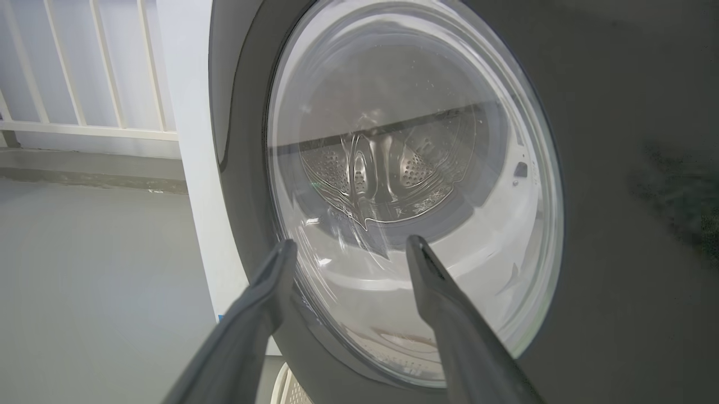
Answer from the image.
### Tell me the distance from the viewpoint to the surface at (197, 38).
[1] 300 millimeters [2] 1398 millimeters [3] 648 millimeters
[1] 300 millimeters

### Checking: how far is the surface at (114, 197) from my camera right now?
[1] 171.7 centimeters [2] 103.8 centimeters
[2] 103.8 centimeters

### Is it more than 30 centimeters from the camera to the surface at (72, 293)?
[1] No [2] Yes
[2] Yes

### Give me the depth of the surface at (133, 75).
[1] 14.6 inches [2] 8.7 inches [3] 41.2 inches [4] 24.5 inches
[3] 41.2 inches

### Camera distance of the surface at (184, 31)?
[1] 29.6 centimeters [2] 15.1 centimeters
[1] 29.6 centimeters

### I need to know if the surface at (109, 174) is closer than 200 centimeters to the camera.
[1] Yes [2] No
[1] Yes

